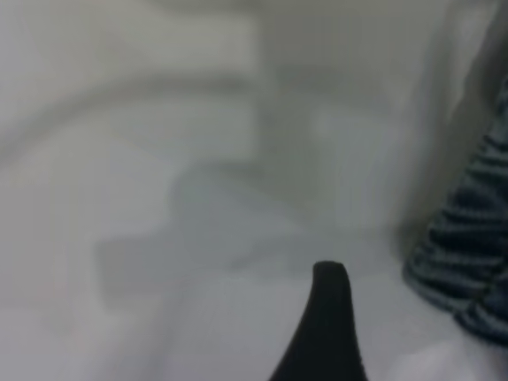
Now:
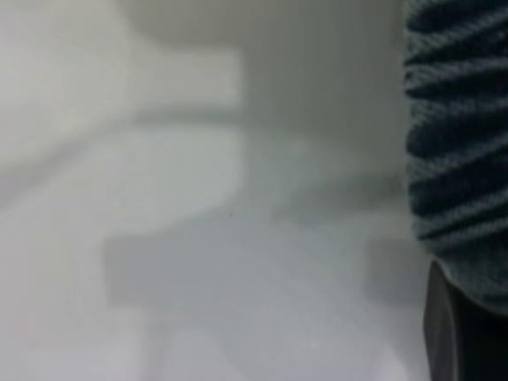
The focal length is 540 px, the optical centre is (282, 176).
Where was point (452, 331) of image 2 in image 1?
on the gripper
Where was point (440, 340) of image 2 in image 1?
on the gripper
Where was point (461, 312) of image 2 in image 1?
on the gripper
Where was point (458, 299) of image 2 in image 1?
on the gripper
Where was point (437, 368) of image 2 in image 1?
on the gripper
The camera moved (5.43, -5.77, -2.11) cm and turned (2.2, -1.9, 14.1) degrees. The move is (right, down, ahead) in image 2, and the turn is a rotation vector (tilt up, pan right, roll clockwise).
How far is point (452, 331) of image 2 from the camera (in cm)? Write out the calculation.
In image 1: it moves with the camera, so can't triangulate
Depth by eye ≈ 10.1 cm
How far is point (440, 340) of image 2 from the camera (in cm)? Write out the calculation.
In image 1: it moves with the camera, so can't triangulate
Depth by eye ≈ 11.5 cm
